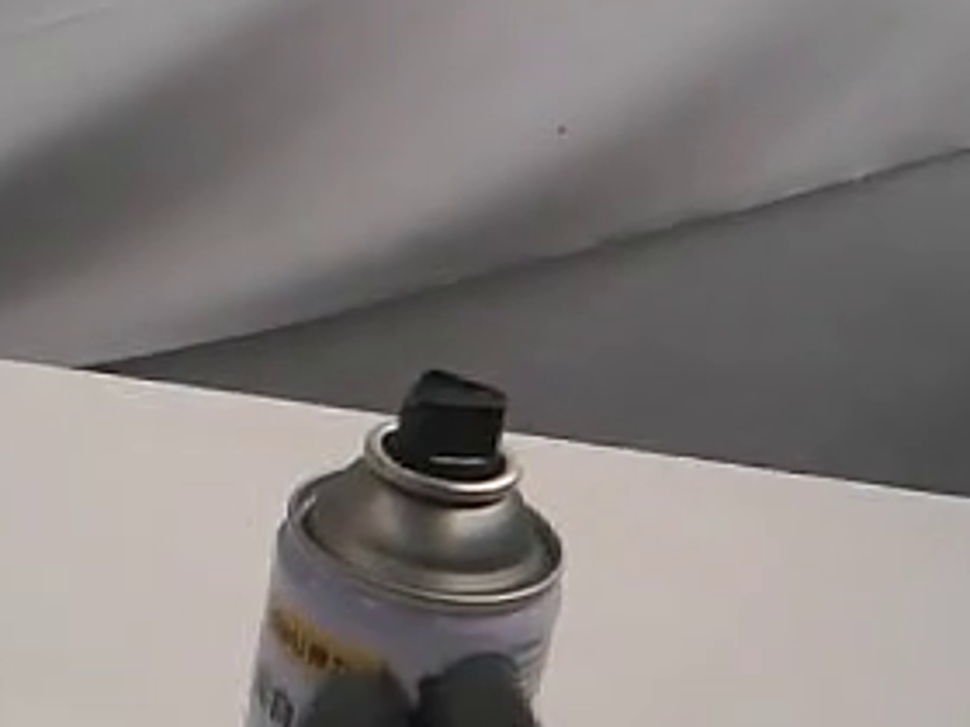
Input: Compute the depth of the black nozzle located at (445, 437) in camera coordinates.
Output: Roughly 33.6 centimeters
Input: Can you tell whether the black nozzle located at (445, 437) is broader than 4 centimeters? (Y/N)
Output: N
Input: Please determine how far apart the spray can located at (413, 566) and the black nozzle located at (445, 437) are.
Output: Roughly 2.6 centimeters
